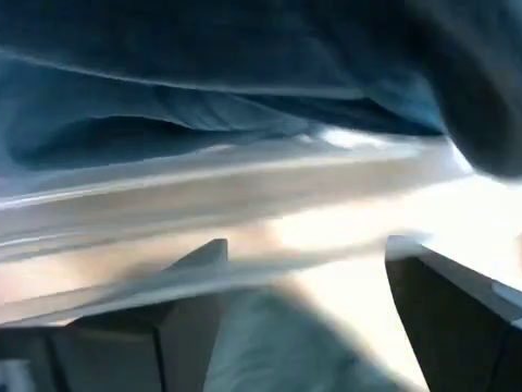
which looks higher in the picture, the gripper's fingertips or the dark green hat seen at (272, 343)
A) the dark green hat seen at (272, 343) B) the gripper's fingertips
B

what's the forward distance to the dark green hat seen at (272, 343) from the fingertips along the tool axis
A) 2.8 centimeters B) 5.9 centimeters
B

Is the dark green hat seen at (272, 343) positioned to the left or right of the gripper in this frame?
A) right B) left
B

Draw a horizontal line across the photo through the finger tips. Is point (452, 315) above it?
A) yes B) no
B

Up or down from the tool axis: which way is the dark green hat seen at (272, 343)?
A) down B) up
A

